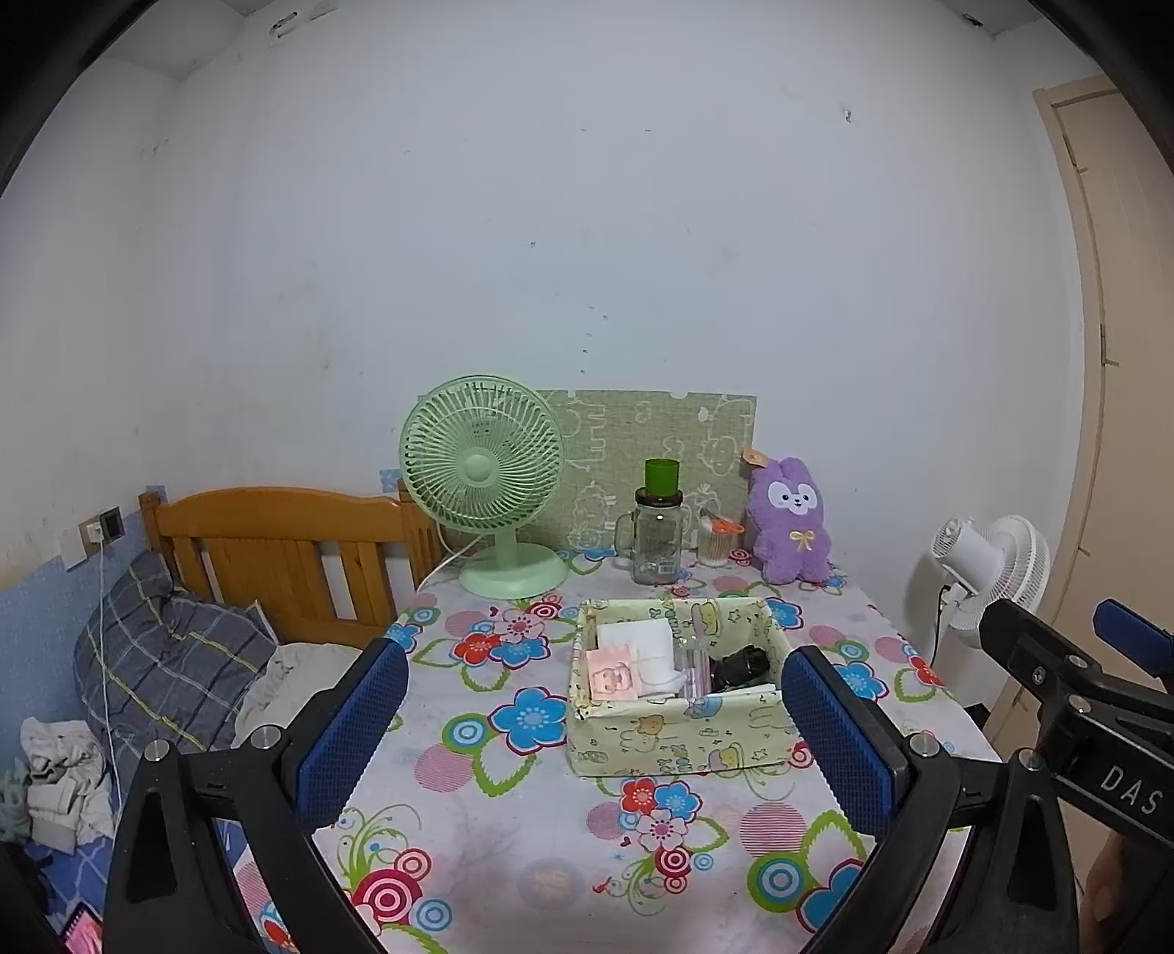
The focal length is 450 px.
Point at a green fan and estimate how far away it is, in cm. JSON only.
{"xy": [478, 442], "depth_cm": 53.6}
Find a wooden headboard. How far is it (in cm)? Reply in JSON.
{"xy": [263, 538], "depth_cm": 80.4}
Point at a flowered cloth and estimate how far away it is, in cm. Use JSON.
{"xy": [470, 839], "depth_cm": 27.9}
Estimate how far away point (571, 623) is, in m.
0.59
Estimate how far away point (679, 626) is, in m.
0.46
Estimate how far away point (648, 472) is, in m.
0.66
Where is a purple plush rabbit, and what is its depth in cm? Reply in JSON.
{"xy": [792, 544], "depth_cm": 66.7}
